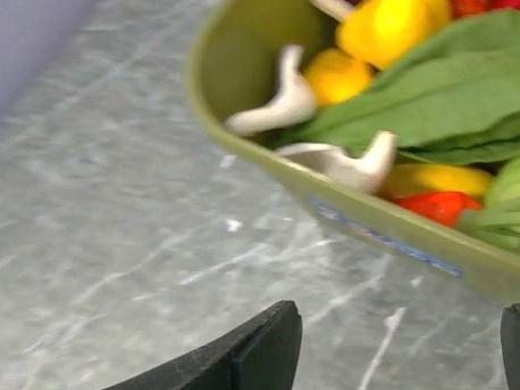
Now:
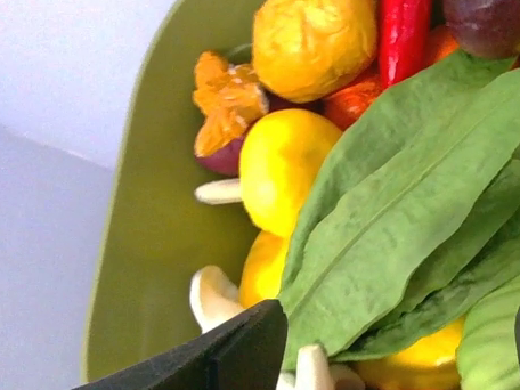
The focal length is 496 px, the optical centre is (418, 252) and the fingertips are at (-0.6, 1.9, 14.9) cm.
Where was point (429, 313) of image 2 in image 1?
[484, 152]
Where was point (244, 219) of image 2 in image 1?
[327, 27]
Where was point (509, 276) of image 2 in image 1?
out of view
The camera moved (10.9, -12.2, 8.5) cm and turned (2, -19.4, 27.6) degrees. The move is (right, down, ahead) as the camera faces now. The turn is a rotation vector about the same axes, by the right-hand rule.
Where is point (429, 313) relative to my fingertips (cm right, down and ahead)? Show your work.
Match in image 1: (484, 152)
Lens distortion: small
Corrected for the turn = (484, 152) rotated by (-2, 19.4, -27.6) degrees = (604, 98)
Shift in y = 98 - 313 = -215 px
Pixels from centre = 98 - 252 = -154 px
Depth = (focal length × move down - pixels from centre × move ahead) / shift = (496 × (-12.2) - (-154) × 8.5) / (-215) = (-6051.2 - (-1309)) / (-215) = -4742.2 / (-215) = 22.1 cm
Right of the camera = (x - centre x) × depth / focal length = (429 - 418) × 22.1 / 496 = 0.5 cm
Down from the camera = (y - centre y) × depth / focal length = (313 - 252) × 22.1 / 496 = 2.7 cm
From the fingertips = (right, down, depth) - fingertips = (0.5, 2.7, 22.1) - (-0.6, 1.9, 14.9) = (1.1, 0.8, 7.2) cm
Would the fingertips close on that exact spot? no
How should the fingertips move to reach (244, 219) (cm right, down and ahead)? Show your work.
Match in image 1: (327, 27)
Lens distortion: small
Corrected for the turn = (327, 27) rotated by (-2, 19.4, -27.6) degrees = (405, 80)
Shift in x = 405 - 244 = 161 px
Pixels from centre = 405 - 418 = -13 px
Depth = (focal length × move right - pixels from centre × move ahead) / shift = (496 × 10.9 - (-13) × 8.5) / 161 = (5406.4 - (-110.5)) / 161 = 5516.9 / 161 = 34.3 cm
Right of the camera = (x - centre x) × depth / focal length = (244 - 418) × 34.3 / 496 = -12.0 cm
Down from the camera = (y - centre y) × depth / focal length = (219 - 252) × 34.3 / 496 = -2.3 cm
From the fingertips = (right, down, depth) - fingertips = (-12.0, -2.3, 34.3) - (-0.6, 1.9, 14.9) = (-11.4, -4.2, 19.4) cm
Would the fingertips close on that exact spot? no
